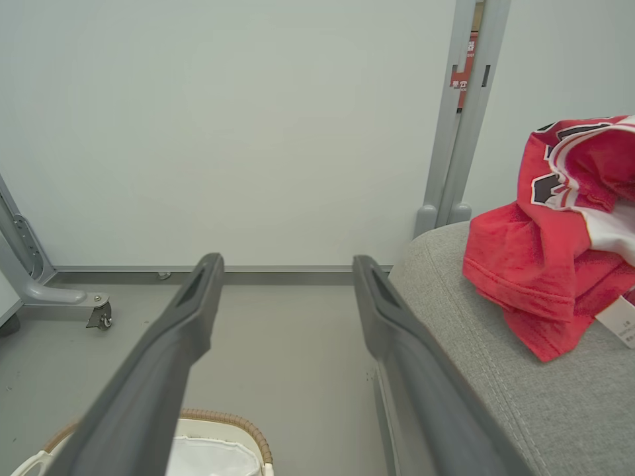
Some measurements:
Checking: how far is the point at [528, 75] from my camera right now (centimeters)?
About 59.9 centimeters from the camera.
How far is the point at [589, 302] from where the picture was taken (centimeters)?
It's 25.5 centimeters away.
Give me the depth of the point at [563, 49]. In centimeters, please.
It's 57.8 centimeters away.
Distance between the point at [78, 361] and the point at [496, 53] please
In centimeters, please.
Best guess: 100.8 centimeters.
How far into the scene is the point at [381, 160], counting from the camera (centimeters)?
It's roughly 67.3 centimeters from the lens.
